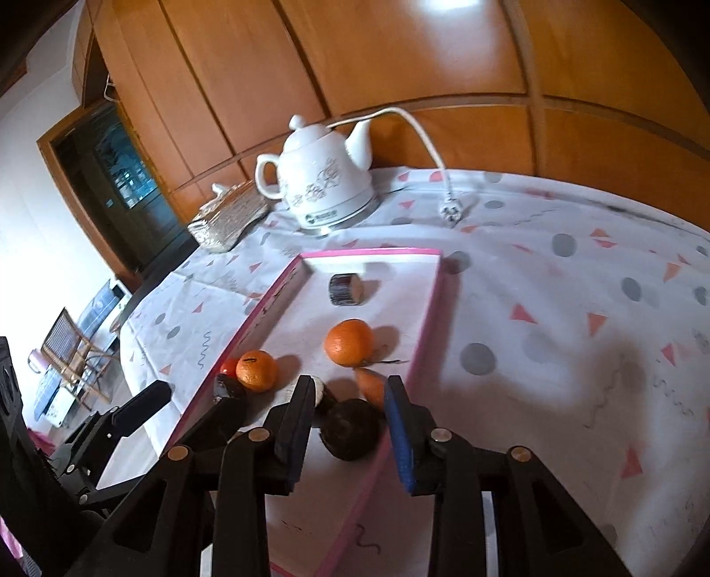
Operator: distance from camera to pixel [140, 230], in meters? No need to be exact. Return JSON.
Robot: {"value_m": 3.09}
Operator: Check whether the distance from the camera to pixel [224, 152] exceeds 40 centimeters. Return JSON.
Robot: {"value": true}
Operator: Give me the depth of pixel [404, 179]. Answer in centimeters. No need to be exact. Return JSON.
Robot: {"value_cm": 43}
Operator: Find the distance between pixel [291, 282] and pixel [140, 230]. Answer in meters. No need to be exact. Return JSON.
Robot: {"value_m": 4.27}
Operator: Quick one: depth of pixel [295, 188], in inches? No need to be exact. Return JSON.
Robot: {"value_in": 15}
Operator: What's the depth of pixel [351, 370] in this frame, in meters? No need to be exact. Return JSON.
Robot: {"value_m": 0.23}
